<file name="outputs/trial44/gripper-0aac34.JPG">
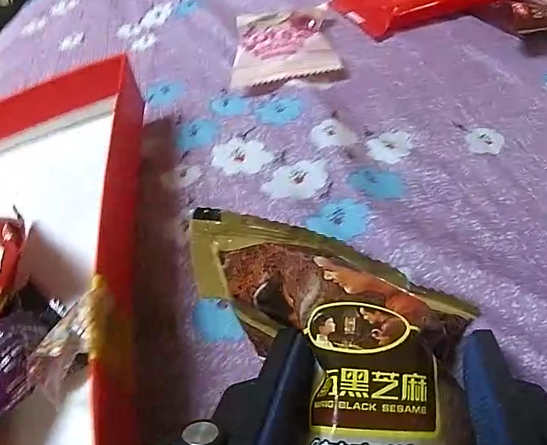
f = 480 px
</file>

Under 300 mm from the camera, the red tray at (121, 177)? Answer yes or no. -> yes
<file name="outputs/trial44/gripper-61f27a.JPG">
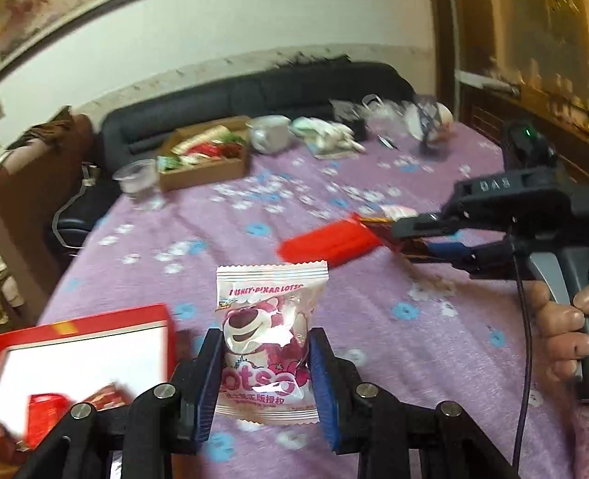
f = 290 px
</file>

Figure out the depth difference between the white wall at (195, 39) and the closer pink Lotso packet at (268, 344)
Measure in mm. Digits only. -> 1213
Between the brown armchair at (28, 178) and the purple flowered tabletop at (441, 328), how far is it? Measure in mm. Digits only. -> 1504
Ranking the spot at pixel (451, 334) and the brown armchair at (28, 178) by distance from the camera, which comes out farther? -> brown armchair at (28, 178)
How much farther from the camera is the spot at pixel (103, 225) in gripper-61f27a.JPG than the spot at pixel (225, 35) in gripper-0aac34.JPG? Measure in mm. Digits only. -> 135
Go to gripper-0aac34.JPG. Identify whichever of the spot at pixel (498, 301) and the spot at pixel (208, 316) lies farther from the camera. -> spot at pixel (208, 316)
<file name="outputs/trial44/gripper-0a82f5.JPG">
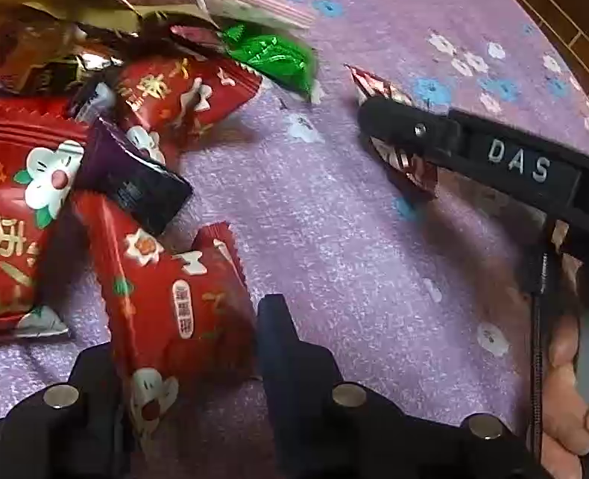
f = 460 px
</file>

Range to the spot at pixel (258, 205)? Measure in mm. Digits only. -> 168
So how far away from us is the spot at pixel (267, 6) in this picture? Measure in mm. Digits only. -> 186
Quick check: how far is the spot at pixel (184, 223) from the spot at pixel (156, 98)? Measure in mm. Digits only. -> 42
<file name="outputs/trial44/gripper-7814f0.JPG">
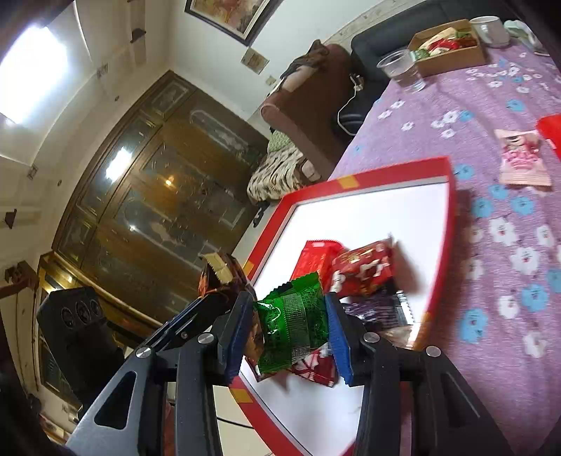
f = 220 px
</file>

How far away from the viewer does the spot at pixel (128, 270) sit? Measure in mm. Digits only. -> 2388
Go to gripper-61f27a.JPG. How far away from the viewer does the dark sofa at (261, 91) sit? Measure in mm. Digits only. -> 1362
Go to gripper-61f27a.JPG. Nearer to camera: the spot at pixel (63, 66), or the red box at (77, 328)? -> red box at (77, 328)
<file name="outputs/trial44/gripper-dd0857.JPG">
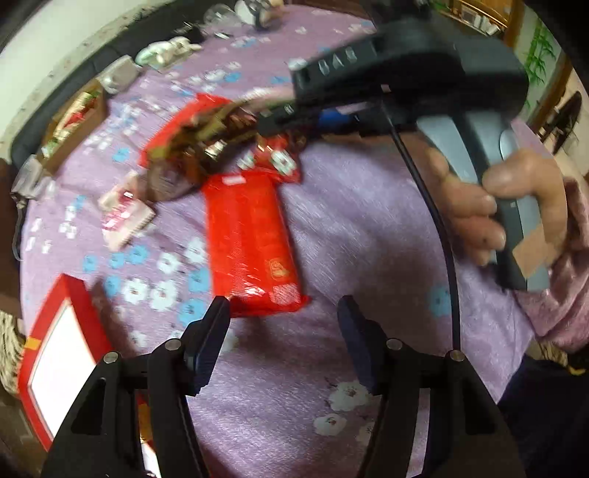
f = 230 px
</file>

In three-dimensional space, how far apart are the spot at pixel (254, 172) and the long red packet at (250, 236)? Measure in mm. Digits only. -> 52
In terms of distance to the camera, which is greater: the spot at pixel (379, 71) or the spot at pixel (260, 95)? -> spot at pixel (260, 95)
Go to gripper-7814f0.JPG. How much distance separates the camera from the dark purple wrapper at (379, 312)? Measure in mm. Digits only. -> 128
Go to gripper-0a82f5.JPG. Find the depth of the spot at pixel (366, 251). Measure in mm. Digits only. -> 178
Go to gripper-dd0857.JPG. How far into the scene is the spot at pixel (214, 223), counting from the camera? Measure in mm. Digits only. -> 148
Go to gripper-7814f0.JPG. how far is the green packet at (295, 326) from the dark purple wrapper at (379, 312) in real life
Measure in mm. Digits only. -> 60
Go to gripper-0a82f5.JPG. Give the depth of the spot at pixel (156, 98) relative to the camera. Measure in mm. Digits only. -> 140
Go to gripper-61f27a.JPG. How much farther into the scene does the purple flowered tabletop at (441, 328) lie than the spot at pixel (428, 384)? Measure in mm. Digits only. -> 38
